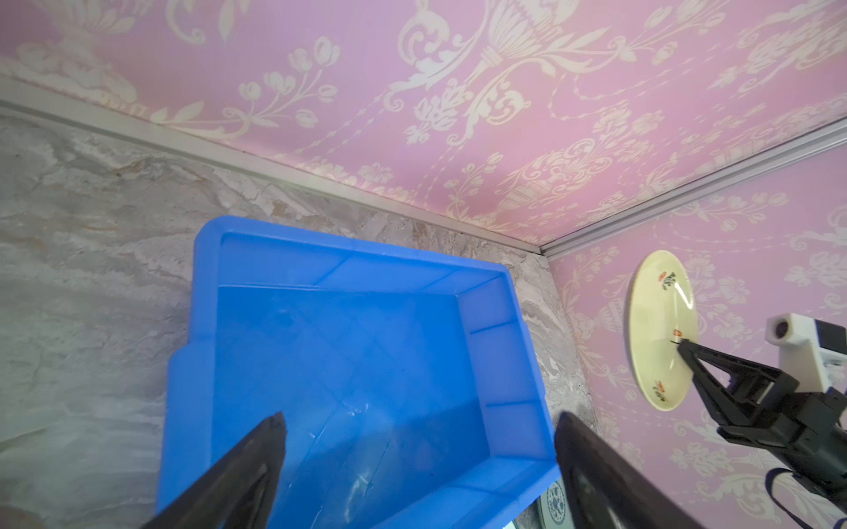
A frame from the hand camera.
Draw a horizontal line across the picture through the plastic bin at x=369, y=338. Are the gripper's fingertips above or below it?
below
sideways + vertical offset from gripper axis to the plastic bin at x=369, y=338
left by 0.055 m and down by 0.138 m
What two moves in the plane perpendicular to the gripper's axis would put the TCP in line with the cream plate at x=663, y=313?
right by 0.276 m and down by 0.111 m
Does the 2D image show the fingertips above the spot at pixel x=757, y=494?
yes
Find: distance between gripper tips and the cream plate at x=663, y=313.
0.362 m
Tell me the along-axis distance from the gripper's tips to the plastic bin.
0.203 m
